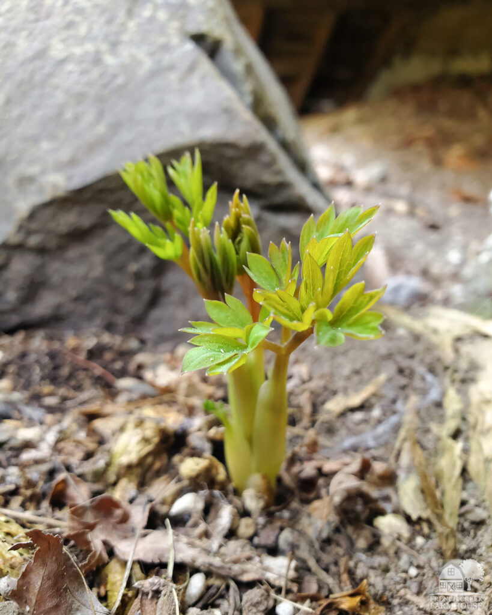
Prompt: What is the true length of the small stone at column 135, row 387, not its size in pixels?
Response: 0.018 m

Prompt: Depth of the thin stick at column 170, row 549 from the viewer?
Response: 0.162 m

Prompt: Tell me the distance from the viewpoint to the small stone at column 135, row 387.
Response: 0.237 m

